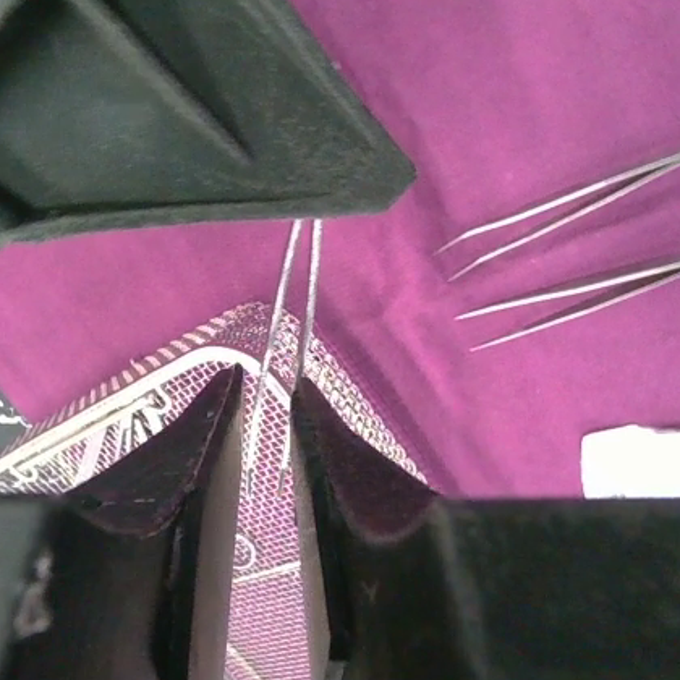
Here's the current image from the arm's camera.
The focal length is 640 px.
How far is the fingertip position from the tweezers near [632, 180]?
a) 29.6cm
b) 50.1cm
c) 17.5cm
c)

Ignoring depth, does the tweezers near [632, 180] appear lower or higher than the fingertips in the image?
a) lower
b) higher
b)

